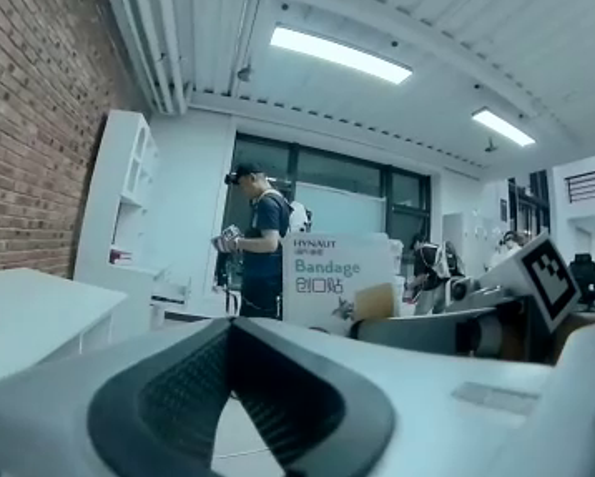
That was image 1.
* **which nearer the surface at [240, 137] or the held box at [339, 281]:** the held box at [339, 281]
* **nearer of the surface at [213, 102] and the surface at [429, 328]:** the surface at [429, 328]
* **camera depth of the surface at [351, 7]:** 137 cm
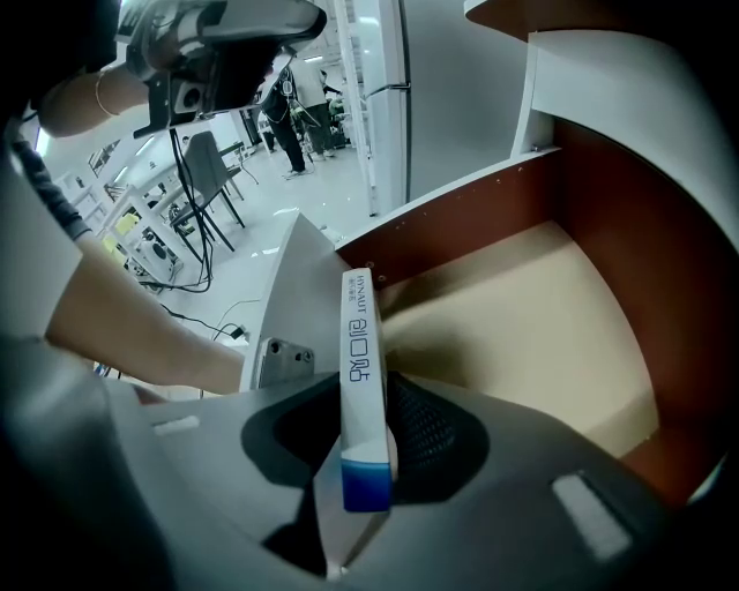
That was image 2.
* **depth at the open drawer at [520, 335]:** 14 cm
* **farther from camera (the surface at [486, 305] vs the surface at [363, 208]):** the surface at [363, 208]
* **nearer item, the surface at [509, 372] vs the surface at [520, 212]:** the surface at [509, 372]
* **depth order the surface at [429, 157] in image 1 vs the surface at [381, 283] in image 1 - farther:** the surface at [429, 157] in image 1
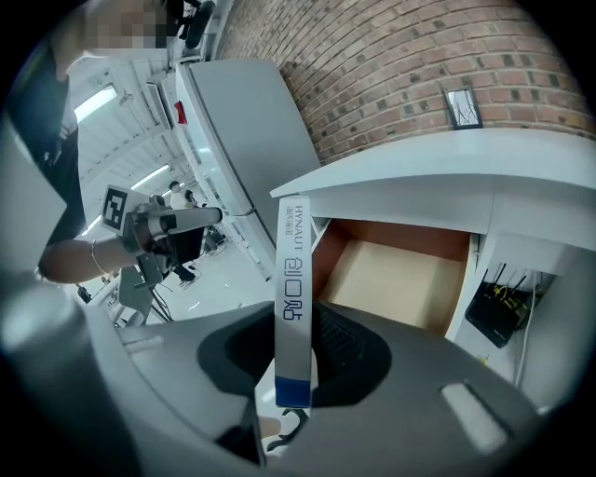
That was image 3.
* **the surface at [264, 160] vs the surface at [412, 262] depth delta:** 38 cm
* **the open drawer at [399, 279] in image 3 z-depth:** 24 cm
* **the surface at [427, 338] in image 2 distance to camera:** 19 cm
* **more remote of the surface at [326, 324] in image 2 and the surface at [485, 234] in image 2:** the surface at [485, 234] in image 2
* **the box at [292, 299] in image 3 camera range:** 9 cm
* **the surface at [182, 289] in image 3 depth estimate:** 186 cm
